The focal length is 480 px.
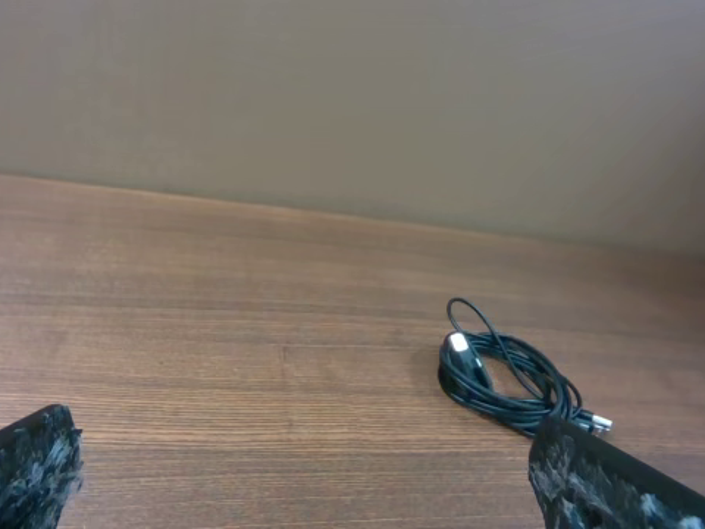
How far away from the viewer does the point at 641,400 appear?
444 mm

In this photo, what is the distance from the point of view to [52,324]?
33.9 cm

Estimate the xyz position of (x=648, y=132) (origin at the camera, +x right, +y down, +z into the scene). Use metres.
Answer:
(0.413, -0.185, 0.702)

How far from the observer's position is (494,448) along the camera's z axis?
34.6cm

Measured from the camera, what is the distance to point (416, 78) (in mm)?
588

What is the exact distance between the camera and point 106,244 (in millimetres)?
450

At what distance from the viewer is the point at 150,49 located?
50.5 centimetres

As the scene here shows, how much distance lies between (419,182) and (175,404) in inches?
18.20

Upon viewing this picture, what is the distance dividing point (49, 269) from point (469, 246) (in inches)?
19.55

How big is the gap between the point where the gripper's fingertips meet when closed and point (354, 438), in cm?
24.2

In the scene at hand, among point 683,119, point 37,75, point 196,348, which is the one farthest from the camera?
point 683,119

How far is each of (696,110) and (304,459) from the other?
72.7 cm

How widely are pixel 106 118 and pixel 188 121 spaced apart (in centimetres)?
9.4

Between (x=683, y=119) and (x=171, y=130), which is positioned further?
(x=683, y=119)

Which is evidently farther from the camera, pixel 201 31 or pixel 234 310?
pixel 201 31

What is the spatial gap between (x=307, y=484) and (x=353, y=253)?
312 millimetres

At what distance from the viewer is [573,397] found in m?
0.42

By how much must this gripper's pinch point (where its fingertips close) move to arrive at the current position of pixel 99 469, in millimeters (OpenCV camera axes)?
(-133, 81, 159)

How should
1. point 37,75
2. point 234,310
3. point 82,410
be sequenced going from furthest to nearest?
point 37,75 → point 234,310 → point 82,410

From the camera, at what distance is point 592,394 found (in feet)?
1.42

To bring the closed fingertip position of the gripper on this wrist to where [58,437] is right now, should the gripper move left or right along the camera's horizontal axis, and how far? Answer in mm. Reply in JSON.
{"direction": "left", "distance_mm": 45}

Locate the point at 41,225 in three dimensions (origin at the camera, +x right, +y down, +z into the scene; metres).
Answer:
(-0.311, -0.039, 0.450)

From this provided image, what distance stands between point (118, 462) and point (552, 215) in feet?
2.21

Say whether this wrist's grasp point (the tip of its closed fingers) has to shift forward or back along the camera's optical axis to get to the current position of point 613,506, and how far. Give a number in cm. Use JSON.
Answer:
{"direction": "back", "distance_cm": 2.0}

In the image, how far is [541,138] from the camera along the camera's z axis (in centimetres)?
66.9

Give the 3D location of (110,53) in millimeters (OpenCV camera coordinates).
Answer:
(-264, -231, 498)

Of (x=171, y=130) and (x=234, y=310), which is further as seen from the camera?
(x=171, y=130)
